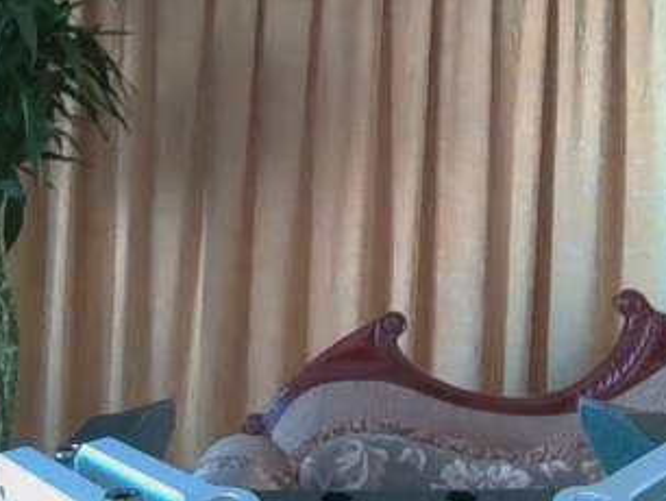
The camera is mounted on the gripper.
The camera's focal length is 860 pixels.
Find the distance between the spot at (386,382) and the camera. Use m.
=> 2.02
What distance separates the spot at (186,83) from the camera in m?
=> 2.63
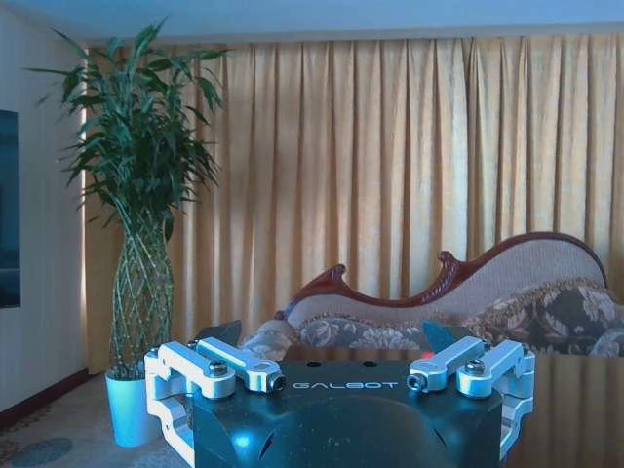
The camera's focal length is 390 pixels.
Find the distance between the spot at (108,118) and the camera. Use m.
=> 1.87
What distance separates the spot at (550,318) from the camera in m?
=> 1.69
